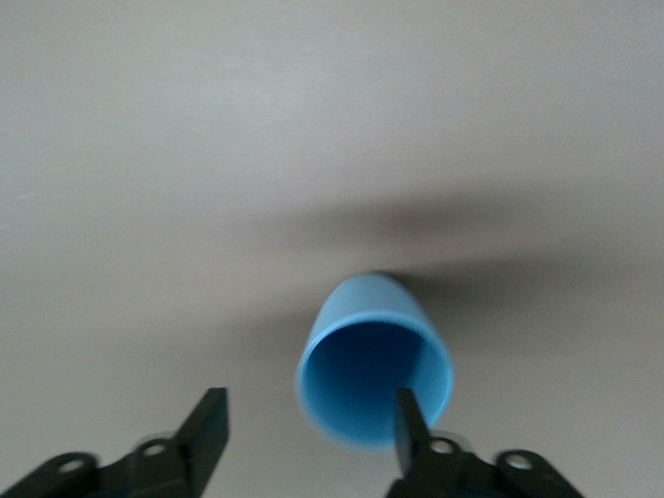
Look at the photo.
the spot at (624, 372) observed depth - 0.308 m
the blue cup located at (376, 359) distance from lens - 0.280 m
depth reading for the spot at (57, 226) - 0.287 m
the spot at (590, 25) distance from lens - 0.240 m
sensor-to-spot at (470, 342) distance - 0.303 m
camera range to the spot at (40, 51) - 0.254 m
